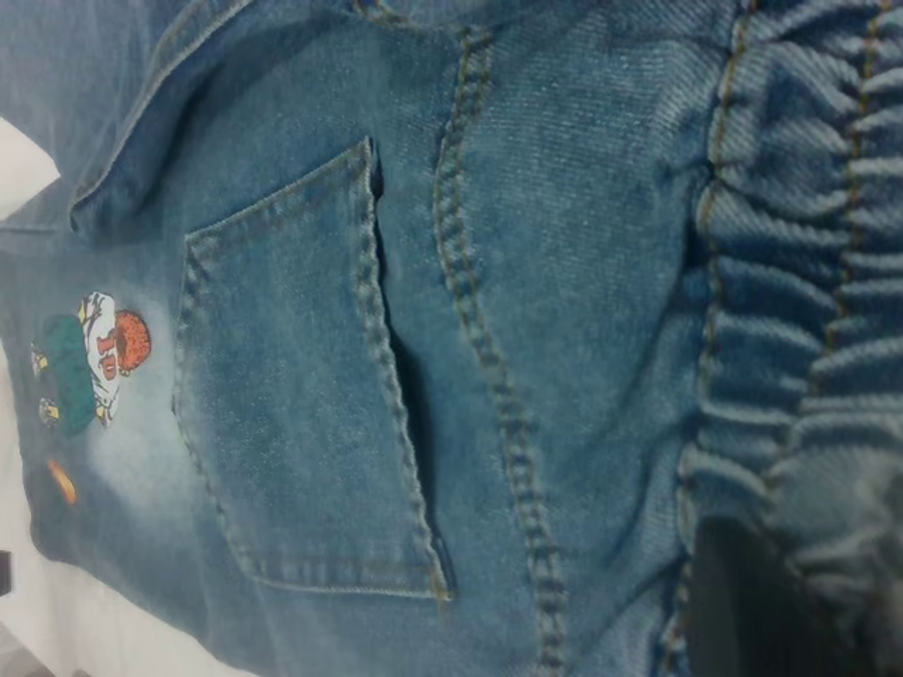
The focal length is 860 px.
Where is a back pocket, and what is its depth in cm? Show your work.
Position in the image: (289, 408)
Edge pixels: (258, 203), (327, 589)
Size in pixels = √((327 − 258)² + (589 − 203)²) = 392 px
Physical size ≈ 10.8 cm
Depth = focal length × physical size / size in pixels = 860 × 10.8 / 392 = 23.7 cm
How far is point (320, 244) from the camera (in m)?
0.22
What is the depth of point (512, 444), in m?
0.17
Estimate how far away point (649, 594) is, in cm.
14.7
